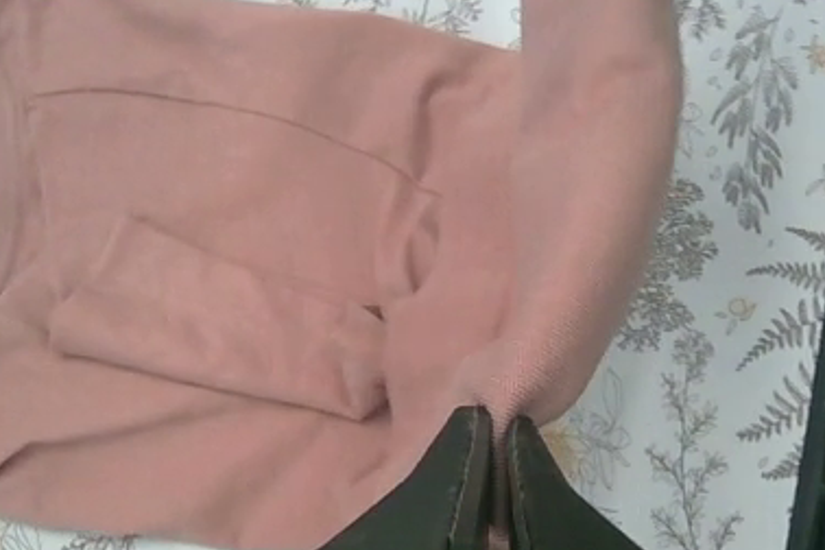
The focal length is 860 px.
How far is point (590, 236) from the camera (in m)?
0.161
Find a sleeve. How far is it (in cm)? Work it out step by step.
Position in the image: (160, 308)
Endpoints: (68, 280), (380, 353)
Apparent size = sqrt((380 - 68)^2 + (353 - 280)^2) = 320 px
Actual size ≈ 13.6 cm
Depth = focal length * actual size / apparent size = 860 * 13.6 / 320 = 36.5 cm
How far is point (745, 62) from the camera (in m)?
0.395
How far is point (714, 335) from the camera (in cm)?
37.2
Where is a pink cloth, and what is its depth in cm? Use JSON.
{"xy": [262, 234], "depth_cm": 36.9}
